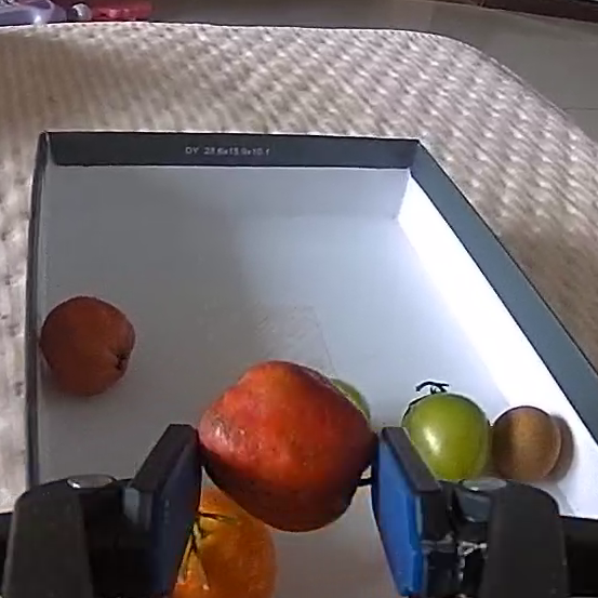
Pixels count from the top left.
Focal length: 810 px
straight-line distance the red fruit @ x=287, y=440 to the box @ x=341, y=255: 0.215 m
